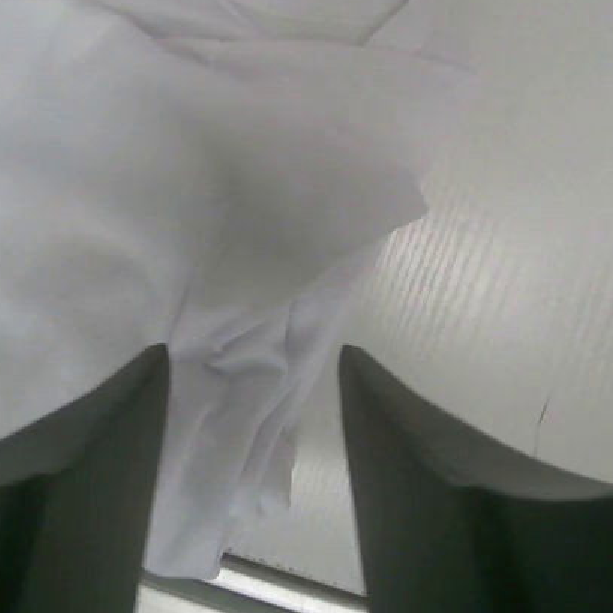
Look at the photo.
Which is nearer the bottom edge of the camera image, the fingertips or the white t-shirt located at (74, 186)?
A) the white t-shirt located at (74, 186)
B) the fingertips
B
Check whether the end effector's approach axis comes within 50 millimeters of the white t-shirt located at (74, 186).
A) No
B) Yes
A
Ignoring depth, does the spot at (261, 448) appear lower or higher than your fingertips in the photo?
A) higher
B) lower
B
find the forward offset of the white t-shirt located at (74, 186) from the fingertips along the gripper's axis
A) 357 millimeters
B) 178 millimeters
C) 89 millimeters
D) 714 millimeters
C
